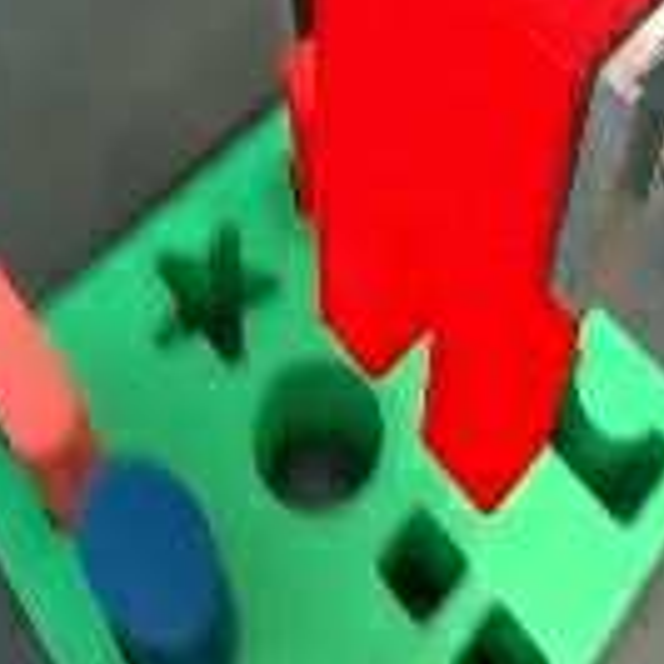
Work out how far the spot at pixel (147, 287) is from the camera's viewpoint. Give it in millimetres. 347 mm.
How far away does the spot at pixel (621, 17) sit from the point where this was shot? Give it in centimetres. 11.5 cm.
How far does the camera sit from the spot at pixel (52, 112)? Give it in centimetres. 39.2 cm.
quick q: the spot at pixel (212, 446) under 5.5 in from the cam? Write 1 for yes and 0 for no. 0
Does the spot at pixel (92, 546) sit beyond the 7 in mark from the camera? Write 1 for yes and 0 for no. 1
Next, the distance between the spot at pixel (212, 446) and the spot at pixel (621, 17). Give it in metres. 0.231 m.
